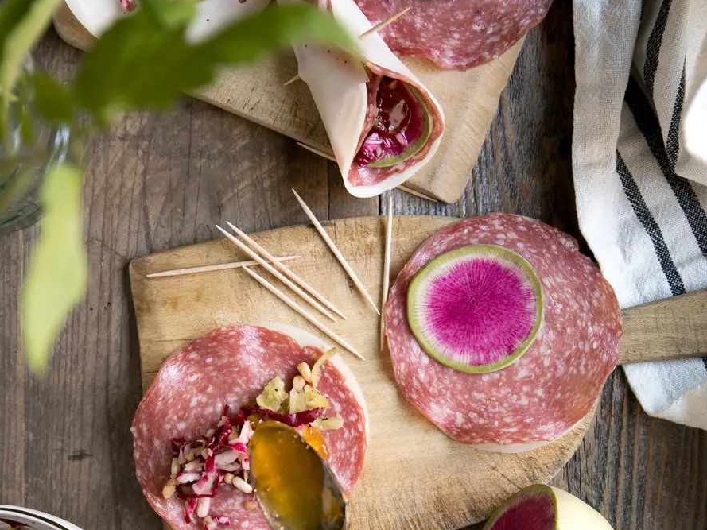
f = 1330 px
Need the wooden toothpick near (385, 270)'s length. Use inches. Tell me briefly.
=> The estimated length of the wooden toothpick near (385, 270) is 2.5 inches.
